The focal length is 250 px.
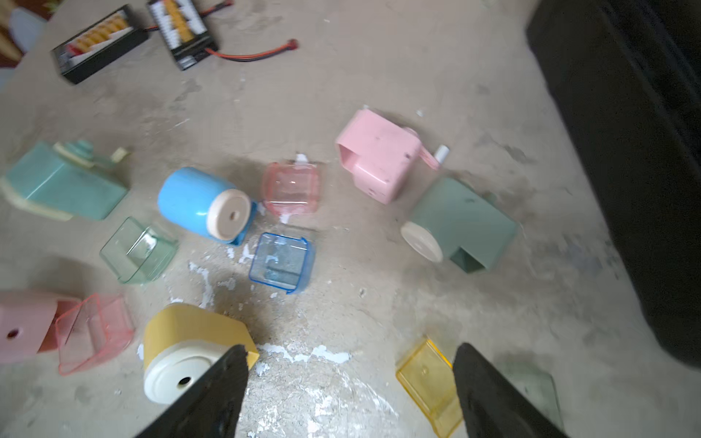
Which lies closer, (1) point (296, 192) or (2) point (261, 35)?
(1) point (296, 192)

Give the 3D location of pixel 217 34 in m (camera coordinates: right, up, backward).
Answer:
(-0.214, 0.278, -0.400)

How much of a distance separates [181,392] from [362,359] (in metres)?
0.156

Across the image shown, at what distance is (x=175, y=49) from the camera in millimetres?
376

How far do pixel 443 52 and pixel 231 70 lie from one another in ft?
1.027

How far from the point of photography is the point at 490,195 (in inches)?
11.12

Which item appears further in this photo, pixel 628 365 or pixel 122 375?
pixel 122 375

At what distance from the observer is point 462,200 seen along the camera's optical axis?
22.5cm

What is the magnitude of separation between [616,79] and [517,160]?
3.85 inches

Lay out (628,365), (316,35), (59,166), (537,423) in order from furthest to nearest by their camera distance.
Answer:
(316,35)
(59,166)
(628,365)
(537,423)

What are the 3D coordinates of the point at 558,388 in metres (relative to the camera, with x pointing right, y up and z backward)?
(0.196, -0.147, -0.229)

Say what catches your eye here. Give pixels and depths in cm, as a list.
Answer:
- pink sharpener [379, 155]: 24.9 cm
- pink tray [291, 187]: 31.2 cm
- yellow pencil sharpener [190, 349]: 18.6 cm
- grey-green sharpener [463, 223]: 22.0 cm
- blue tray [282, 261]: 28.8 cm
- yellow tray [424, 379]: 24.2 cm

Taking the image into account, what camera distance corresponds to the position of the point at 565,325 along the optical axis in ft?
0.792

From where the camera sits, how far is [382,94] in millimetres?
336

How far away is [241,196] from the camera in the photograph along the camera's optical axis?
9.66 inches

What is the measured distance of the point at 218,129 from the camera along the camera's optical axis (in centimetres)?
34.8

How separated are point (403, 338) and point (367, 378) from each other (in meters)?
0.051

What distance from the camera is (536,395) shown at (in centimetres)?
20.7
